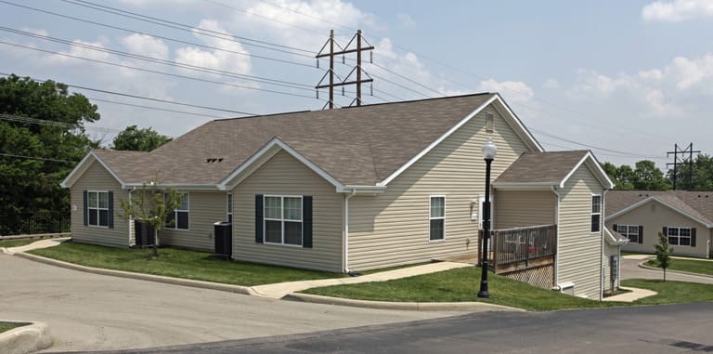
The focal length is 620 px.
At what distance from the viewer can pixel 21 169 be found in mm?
36531

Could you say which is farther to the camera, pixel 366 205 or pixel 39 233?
pixel 39 233

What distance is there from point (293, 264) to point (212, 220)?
5987 millimetres

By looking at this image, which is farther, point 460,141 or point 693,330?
point 460,141

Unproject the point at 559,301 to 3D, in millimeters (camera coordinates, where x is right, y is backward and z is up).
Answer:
(5442, -16547, -3337)

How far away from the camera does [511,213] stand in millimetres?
23688

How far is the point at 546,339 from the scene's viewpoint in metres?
10.7

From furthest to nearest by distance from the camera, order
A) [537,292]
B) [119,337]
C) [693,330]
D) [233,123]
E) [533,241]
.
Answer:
1. [233,123]
2. [533,241]
3. [537,292]
4. [693,330]
5. [119,337]

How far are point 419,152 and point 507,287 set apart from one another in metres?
5.30

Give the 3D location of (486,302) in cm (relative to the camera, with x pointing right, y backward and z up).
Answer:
(310, -1466, -298)

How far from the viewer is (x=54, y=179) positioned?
38281 millimetres

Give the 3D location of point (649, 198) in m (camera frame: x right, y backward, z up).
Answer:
(23.03, -48.50, -1.68)

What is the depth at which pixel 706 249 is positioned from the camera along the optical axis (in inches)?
1809

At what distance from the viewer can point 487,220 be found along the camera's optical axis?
1562cm

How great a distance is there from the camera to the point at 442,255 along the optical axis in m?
21.5

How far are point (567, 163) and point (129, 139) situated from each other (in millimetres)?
38746

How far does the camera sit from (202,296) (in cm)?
1478

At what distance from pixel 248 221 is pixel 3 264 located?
29.1ft

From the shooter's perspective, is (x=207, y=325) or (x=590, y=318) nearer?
(x=207, y=325)

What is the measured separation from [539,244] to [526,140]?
18.1ft

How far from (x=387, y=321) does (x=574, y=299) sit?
7845 mm

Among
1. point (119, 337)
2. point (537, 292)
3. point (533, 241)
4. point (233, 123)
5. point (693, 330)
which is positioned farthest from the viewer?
point (233, 123)

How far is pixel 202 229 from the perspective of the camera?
24.5m
